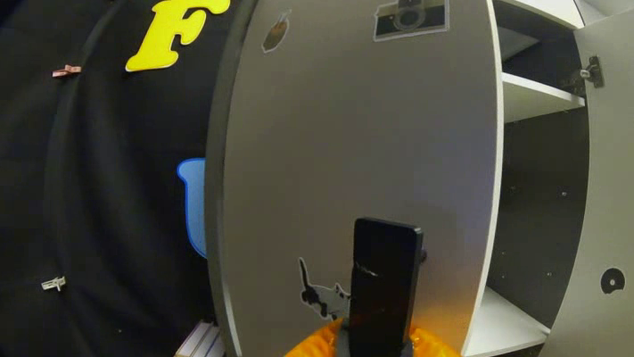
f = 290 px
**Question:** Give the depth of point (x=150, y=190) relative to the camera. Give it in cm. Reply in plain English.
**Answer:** The camera is separated from point (x=150, y=190) by 70.2 cm.

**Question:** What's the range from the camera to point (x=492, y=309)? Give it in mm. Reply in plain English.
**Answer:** From where the picture was taken, point (x=492, y=309) is about 457 mm away.

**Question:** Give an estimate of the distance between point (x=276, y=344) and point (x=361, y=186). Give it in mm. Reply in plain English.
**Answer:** The straight-line distance between point (x=276, y=344) and point (x=361, y=186) is 208 mm.

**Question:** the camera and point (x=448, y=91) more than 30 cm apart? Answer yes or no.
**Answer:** No

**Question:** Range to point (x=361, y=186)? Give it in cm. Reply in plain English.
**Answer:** The camera is separated from point (x=361, y=186) by 16.3 cm.

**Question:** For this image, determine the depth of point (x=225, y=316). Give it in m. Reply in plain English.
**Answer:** Measured from the camera, point (x=225, y=316) is 0.295 m away.

